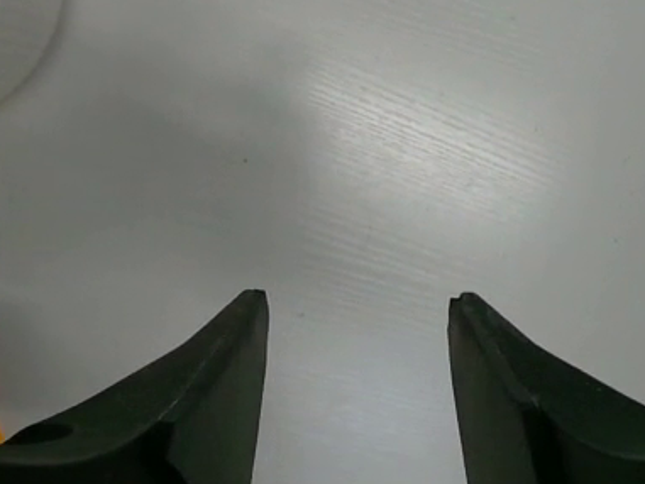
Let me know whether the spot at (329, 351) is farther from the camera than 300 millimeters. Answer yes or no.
yes
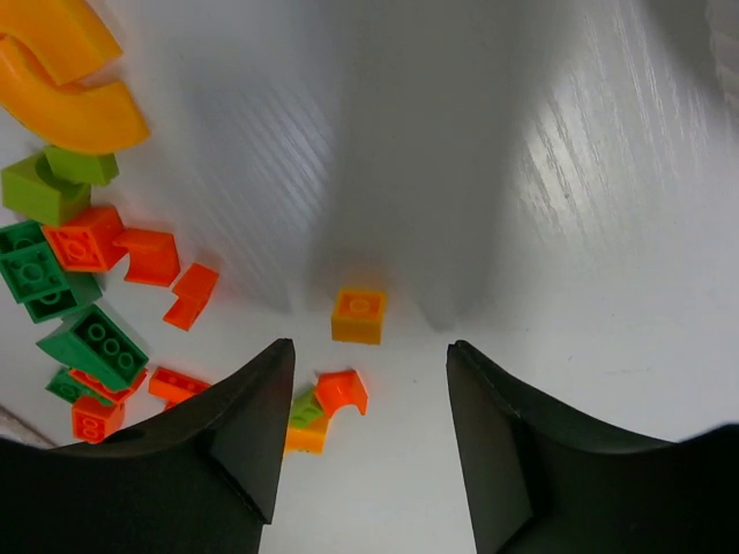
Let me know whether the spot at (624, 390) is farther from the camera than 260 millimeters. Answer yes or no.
no
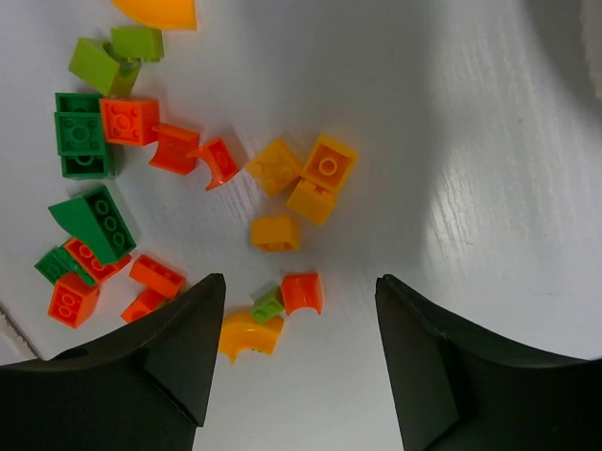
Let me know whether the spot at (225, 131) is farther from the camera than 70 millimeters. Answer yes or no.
yes
